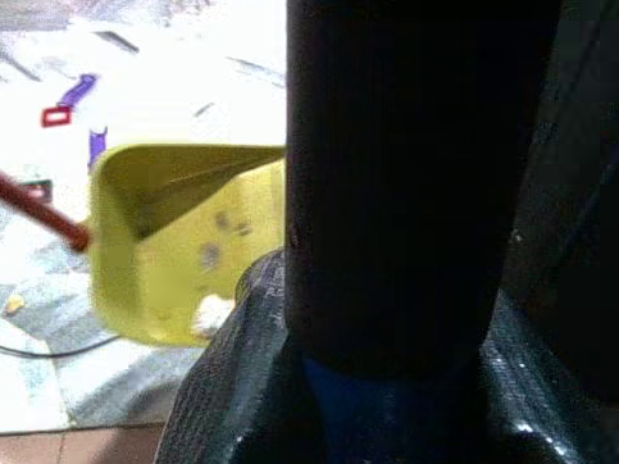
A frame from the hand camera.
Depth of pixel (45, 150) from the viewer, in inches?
52.3 inches
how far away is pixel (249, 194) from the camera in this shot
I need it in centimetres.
71.2 centimetres
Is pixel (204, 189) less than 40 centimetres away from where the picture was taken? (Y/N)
N
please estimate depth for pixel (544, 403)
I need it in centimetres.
5.7 centimetres
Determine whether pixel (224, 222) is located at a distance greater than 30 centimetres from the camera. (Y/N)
Y
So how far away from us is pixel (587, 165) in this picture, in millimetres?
540 millimetres
